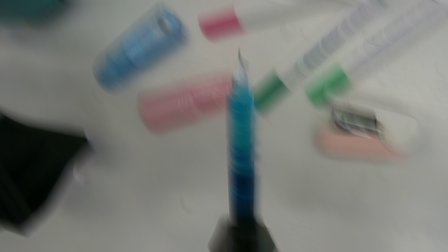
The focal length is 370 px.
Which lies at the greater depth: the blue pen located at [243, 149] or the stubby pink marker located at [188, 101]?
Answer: stubby pink marker
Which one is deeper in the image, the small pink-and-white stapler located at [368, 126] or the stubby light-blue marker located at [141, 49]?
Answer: stubby light-blue marker
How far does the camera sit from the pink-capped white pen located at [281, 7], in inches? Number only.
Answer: 10.6
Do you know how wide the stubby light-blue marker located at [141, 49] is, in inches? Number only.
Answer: 1.0
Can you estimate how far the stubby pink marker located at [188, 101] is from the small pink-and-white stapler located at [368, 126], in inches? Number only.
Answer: 5.4
